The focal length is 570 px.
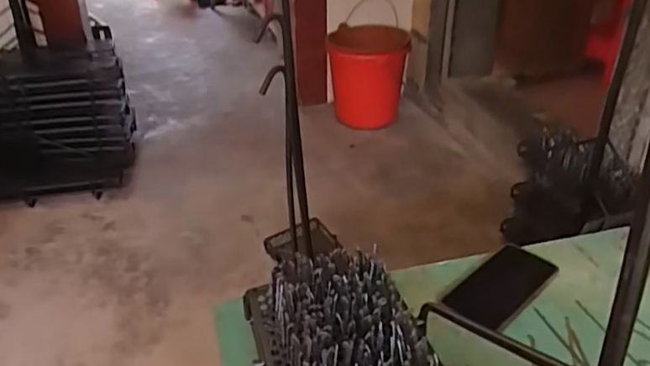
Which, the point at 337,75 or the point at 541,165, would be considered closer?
the point at 541,165

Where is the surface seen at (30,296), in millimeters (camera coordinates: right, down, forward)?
(-857, 331, 1668)

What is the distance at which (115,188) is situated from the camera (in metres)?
2.121

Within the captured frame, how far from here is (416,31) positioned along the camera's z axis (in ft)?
9.096

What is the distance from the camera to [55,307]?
163.3cm

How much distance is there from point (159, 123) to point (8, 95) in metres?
0.806

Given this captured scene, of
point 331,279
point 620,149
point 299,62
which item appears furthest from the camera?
point 299,62

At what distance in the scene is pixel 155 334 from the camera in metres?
1.520

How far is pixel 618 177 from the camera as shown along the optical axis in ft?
4.576

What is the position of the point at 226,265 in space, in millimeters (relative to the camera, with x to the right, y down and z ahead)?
(-306, 256, 1775)

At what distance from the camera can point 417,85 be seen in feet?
9.519

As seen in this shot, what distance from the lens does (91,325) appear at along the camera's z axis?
5.137ft

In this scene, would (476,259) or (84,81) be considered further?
(84,81)

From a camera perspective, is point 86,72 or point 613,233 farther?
point 86,72

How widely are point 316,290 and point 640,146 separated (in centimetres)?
129.4

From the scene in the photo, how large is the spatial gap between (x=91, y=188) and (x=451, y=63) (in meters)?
1.630

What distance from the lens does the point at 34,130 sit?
2.143 meters

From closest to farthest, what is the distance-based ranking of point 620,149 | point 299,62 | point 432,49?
point 620,149 < point 299,62 < point 432,49

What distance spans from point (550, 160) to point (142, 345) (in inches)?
47.65

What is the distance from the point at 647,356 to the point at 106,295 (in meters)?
1.400

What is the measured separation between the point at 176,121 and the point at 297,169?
5.851 ft

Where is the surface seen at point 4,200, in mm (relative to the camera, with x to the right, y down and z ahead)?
(-1215, 65, 2172)

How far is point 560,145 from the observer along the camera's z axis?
156.4 centimetres
